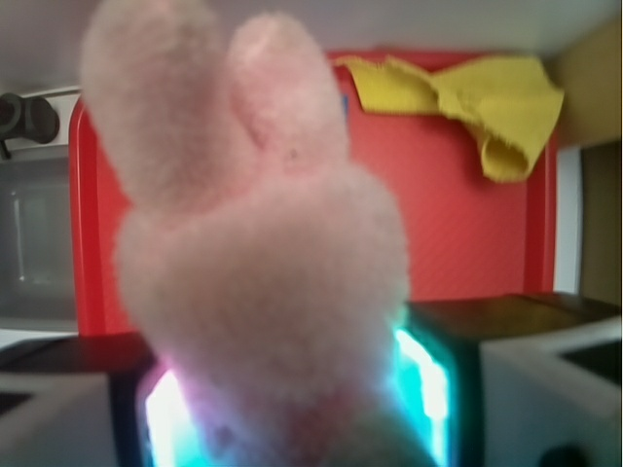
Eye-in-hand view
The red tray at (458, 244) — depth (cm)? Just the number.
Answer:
26.8
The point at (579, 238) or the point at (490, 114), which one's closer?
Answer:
point at (490, 114)
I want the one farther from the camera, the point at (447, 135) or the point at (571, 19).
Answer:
point at (447, 135)
